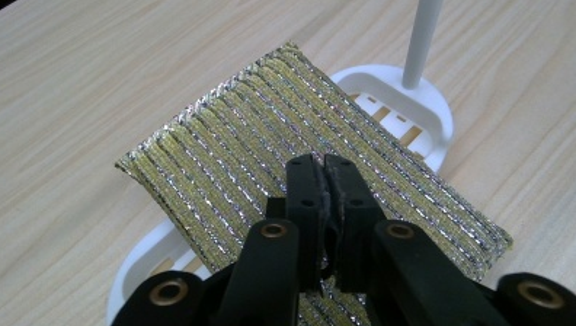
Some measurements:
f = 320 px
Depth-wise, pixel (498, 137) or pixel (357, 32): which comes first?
Between pixel (498, 137) and pixel (357, 32), the one that comes first in depth is pixel (498, 137).

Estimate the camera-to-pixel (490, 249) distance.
The distance between the lens and pixel (490, 249) is 11.1 cm.

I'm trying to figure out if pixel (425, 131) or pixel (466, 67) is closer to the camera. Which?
Checking pixel (425, 131) against pixel (466, 67), the one with less depth is pixel (425, 131).

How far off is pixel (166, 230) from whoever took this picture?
Looking through the camera, pixel (166, 230) is about 13.0 cm away.

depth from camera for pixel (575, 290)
The distance between the lens and pixel (575, 290) is 12.1 cm.

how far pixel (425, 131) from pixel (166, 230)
The distance from pixel (425, 131) to pixel (166, 230) is 12.1 cm.

